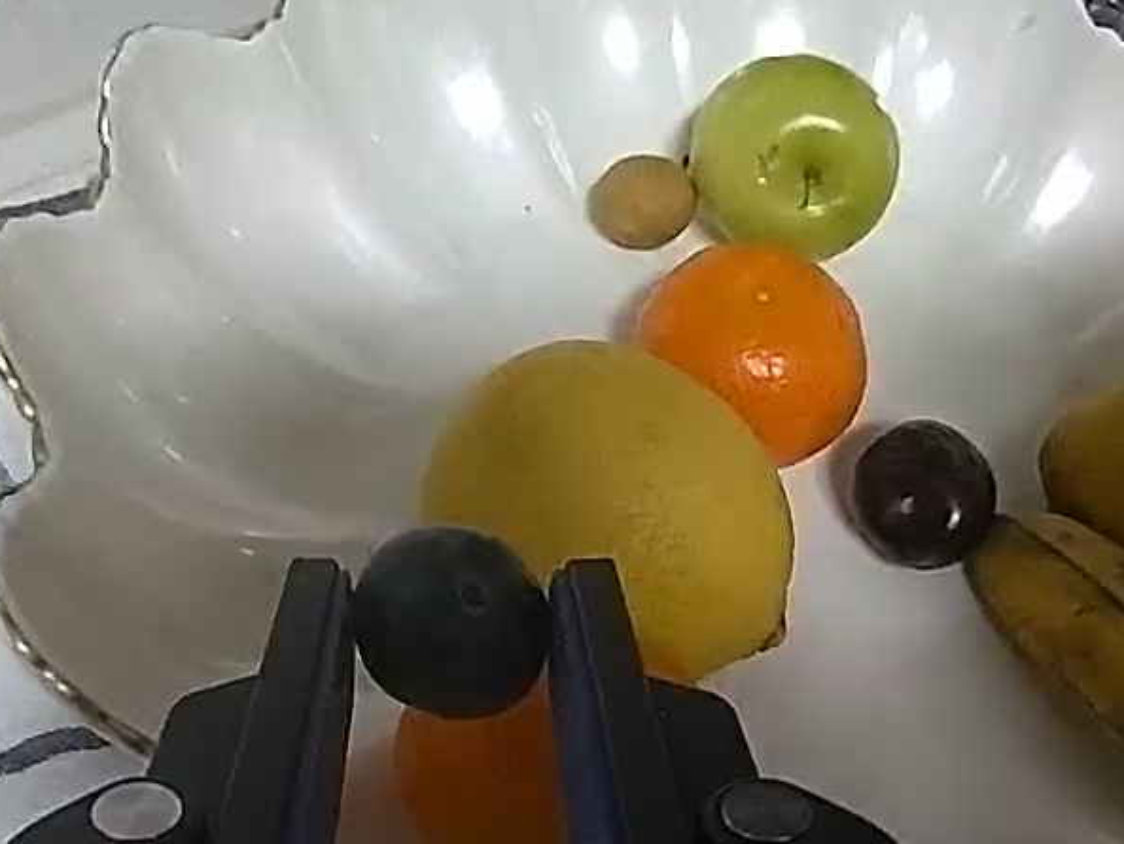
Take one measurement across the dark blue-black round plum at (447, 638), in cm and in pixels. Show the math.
Real size ~ 2.0 cm
Edge pixels: (430, 716), (471, 531)
Size in pixels = sqrt((471 - 430)**2 + (716 - 531)**2) = 189 px
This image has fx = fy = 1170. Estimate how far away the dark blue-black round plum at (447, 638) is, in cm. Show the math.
Distance = focal length * real size / size in pixels = 1170 * 2.0 / 189 = 12.4 cm
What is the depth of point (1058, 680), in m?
0.18
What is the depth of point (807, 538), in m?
0.22
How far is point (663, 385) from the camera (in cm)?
17.8
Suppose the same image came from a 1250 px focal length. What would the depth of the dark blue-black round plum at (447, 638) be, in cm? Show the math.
Distance = focal length * real size / size in pixels = 1250 * 2.0 / 189 = 13.2 cm
